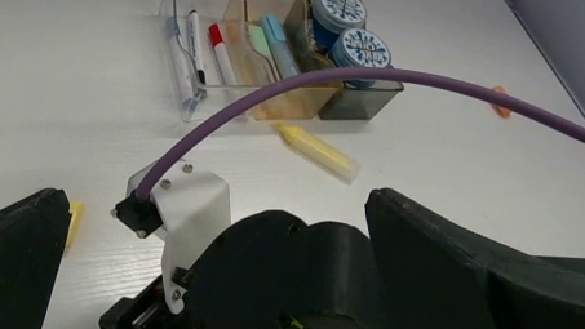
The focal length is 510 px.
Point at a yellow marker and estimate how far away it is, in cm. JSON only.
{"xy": [300, 138], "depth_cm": 53.6}
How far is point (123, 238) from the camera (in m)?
0.422
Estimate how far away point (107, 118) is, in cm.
48.2
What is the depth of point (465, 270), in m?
0.088
